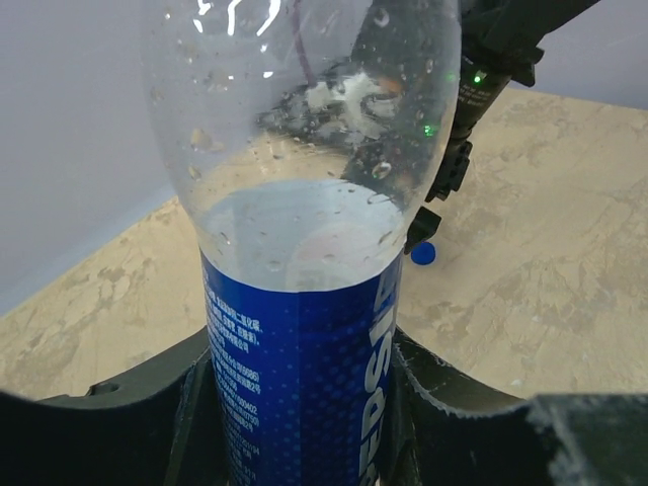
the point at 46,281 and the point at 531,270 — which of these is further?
the point at 46,281

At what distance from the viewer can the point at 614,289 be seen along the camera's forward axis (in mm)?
412

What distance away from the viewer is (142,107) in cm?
63.0

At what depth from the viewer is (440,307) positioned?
1.433 feet

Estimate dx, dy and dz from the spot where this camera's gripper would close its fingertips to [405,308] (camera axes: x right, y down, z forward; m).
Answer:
(0.093, 0.046, 0.297)

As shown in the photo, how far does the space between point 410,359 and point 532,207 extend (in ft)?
1.621

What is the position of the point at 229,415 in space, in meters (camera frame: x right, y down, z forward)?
(-0.022, 0.036, 0.084)

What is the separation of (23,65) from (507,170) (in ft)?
2.193

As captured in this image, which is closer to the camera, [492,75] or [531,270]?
[492,75]

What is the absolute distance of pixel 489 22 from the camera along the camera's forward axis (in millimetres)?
249

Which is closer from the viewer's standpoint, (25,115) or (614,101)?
(25,115)

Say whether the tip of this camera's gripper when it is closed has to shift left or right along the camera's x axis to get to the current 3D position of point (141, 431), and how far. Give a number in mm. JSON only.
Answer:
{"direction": "left", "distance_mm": 18}

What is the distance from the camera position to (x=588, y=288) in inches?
16.47

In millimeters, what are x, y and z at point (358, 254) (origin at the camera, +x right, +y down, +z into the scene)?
(5, 1, 67)

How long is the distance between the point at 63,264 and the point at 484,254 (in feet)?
2.049

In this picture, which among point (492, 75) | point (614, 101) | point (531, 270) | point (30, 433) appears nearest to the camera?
point (30, 433)

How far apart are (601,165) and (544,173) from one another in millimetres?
77

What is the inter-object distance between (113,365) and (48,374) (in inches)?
3.44

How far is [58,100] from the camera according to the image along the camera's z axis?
0.546 meters

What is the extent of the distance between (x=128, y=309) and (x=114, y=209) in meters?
0.218

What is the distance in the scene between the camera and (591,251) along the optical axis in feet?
1.473

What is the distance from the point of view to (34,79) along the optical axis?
51.9 centimetres

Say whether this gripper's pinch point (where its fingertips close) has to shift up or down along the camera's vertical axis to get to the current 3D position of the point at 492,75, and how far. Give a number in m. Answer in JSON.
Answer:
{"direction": "up", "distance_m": 0.148}

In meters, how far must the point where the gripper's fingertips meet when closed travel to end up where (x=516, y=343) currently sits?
0.320

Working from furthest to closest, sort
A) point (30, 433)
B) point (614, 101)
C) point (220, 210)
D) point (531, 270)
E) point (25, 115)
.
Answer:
point (614, 101)
point (25, 115)
point (531, 270)
point (220, 210)
point (30, 433)

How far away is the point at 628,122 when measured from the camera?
1.949 ft

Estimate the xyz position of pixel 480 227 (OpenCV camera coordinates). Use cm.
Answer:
(19.2, -2.4, 50.5)
